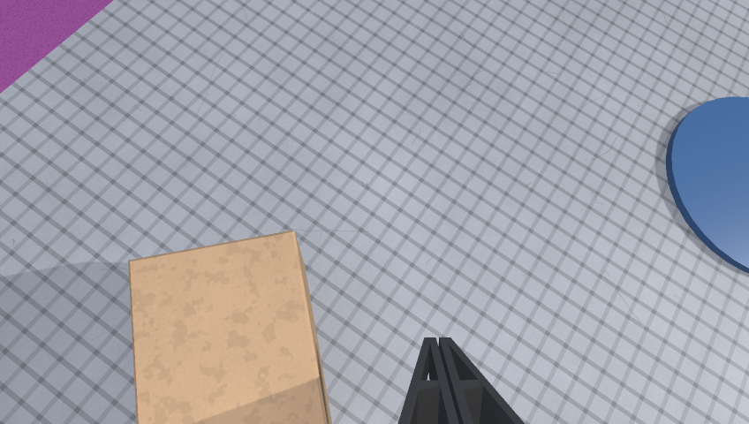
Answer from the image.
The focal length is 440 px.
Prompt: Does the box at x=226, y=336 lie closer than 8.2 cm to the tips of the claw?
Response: Yes

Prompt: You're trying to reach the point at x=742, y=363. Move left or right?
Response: Right

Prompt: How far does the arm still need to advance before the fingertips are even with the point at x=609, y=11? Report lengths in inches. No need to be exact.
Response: About 6 in

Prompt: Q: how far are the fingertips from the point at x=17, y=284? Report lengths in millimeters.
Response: About 164 mm

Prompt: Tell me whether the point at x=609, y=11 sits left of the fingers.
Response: No

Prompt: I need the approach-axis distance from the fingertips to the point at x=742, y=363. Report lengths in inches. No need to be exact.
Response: About 2 in

